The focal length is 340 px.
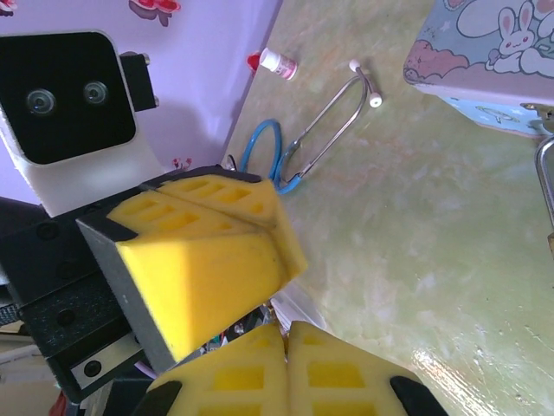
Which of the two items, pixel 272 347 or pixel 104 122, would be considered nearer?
pixel 272 347

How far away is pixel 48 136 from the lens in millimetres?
116

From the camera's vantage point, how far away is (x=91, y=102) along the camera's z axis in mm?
124

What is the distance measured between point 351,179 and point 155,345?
0.894 ft

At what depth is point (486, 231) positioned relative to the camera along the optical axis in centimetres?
21.0

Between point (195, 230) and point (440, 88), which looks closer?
point (195, 230)

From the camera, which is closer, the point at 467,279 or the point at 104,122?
the point at 104,122

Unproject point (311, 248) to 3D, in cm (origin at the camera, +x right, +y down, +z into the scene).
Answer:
(3.4, 4.2, 36.1)

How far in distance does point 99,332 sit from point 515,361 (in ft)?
0.68

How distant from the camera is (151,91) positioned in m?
0.14

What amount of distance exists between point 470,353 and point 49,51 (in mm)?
252

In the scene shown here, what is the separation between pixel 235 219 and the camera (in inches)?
3.38

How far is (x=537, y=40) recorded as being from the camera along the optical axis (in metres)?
0.14

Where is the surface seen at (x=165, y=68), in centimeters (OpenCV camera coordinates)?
(-22.4, -27.5, 66.0)

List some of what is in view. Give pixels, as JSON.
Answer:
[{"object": "padlock", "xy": [544, 173]}]

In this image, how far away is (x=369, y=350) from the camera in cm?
26.3

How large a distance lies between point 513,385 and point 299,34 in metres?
0.51

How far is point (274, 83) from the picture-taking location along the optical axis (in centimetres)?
56.0
